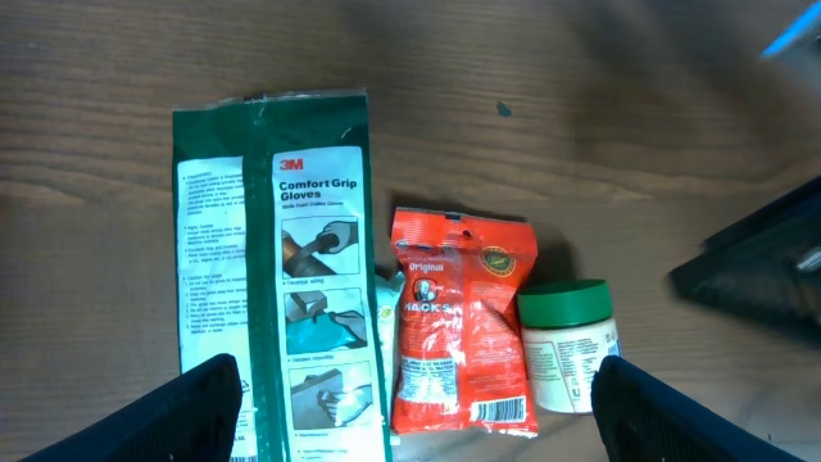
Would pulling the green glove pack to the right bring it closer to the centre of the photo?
yes
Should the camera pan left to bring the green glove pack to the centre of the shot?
yes
